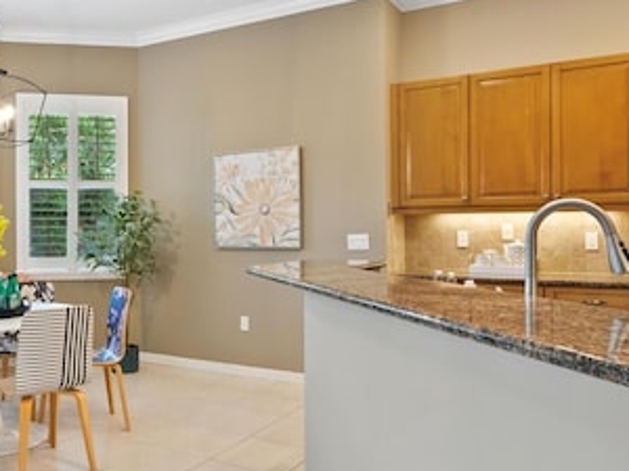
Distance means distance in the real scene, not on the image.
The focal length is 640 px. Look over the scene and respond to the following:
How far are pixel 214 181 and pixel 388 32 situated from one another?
70.7 inches

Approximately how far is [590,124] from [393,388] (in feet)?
10.1

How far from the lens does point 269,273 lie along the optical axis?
2646 mm

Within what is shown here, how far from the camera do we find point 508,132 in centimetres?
464

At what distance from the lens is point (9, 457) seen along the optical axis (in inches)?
128

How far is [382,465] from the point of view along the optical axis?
2.08 meters

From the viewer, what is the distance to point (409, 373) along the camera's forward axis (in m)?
1.91

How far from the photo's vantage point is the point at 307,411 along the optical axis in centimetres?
279

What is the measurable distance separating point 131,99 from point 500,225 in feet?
10.8

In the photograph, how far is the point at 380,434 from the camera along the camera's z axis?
2.09 metres

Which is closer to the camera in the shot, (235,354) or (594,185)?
(594,185)

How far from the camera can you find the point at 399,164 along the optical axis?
4921 millimetres

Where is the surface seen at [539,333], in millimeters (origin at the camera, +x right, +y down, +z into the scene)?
(398, 179, 1257)

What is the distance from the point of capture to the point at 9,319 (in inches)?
128

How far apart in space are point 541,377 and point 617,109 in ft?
11.3

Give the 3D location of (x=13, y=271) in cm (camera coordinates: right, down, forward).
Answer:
(-262, 31, 523)

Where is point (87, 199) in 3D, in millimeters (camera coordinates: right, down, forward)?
(-2052, -322, 5502)

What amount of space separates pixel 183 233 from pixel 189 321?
77cm

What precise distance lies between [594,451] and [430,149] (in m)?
3.74
